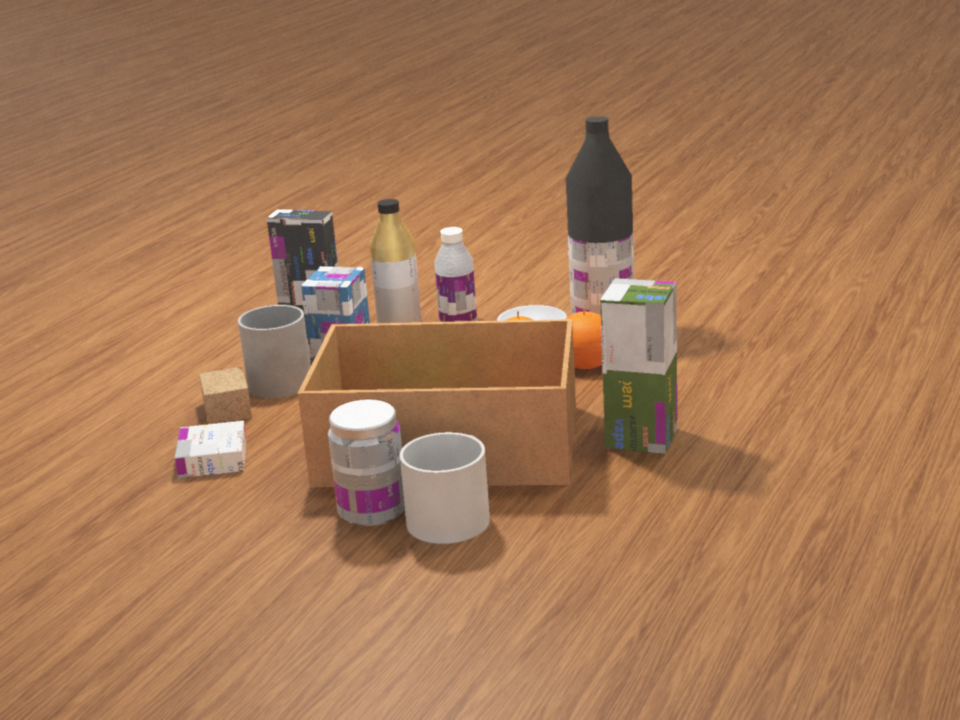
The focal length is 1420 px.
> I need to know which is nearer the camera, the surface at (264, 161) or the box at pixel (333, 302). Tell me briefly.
Looks like the box at pixel (333, 302).
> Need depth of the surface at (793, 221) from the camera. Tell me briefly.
Roughly 2.38 m.
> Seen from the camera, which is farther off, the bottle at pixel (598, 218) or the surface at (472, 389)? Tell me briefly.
That's the bottle at pixel (598, 218).
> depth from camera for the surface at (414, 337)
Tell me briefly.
Somewhere near 1.76 m.
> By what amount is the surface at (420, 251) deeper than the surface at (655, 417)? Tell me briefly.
Roughly 0.73 m.
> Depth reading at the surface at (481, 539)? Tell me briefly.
1.50 m from the camera.
